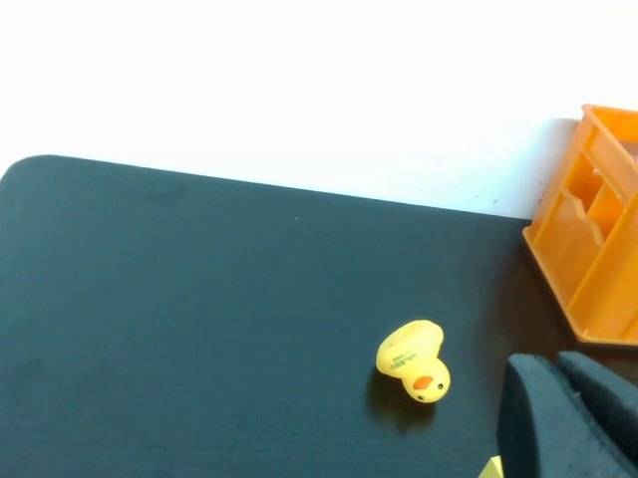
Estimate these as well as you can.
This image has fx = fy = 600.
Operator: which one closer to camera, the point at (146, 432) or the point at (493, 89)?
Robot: point at (146, 432)
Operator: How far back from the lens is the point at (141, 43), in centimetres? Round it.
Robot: 49
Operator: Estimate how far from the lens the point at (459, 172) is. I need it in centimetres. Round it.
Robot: 58
